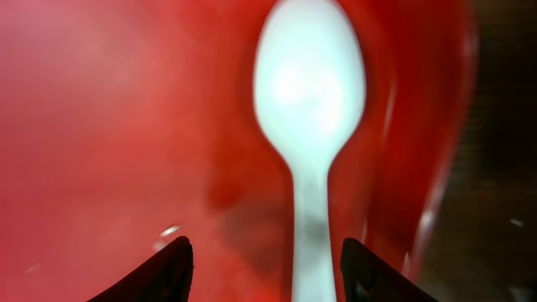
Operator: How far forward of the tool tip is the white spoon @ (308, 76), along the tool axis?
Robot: 1.4 centimeters.
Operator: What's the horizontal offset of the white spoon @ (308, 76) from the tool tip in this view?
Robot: Right: 1.3 centimeters.
